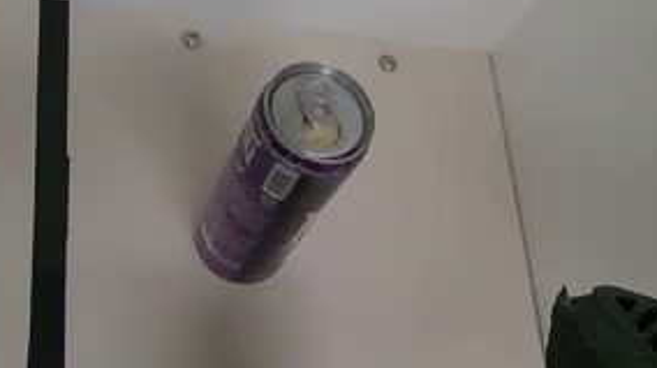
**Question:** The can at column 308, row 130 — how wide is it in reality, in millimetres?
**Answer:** Close to 52 mm.

